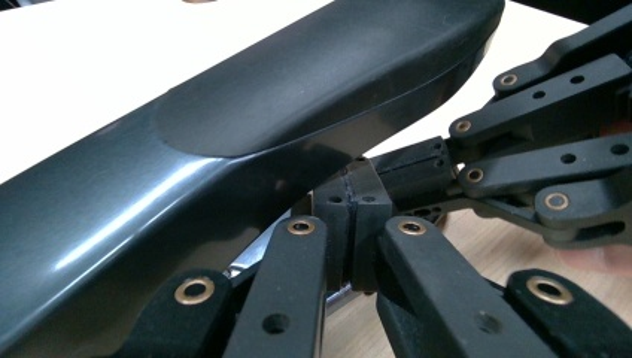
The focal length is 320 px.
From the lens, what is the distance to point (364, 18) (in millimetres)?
79

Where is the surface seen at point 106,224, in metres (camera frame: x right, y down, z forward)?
(-0.042, 0.009, 0.065)

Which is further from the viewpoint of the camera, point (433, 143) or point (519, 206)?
point (433, 143)

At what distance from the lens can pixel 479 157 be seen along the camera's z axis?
0.366 feet

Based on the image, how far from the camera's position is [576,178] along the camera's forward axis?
0.260 feet

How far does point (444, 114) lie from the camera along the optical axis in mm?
213

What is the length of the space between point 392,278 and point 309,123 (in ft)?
0.132

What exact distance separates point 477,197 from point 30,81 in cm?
30.2

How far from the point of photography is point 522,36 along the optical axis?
28.9cm

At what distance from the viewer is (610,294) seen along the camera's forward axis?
135 millimetres

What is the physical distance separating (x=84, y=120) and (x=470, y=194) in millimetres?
228

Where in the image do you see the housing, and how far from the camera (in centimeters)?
(246, 126), 7.1 centimeters

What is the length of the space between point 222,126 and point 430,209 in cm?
7.3

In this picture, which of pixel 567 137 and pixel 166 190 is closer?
pixel 166 190

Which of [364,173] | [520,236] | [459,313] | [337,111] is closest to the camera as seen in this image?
[459,313]

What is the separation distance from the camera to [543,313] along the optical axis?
0.169 feet

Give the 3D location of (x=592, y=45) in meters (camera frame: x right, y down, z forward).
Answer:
(0.083, -0.040, 0.097)

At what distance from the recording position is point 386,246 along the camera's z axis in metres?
0.074
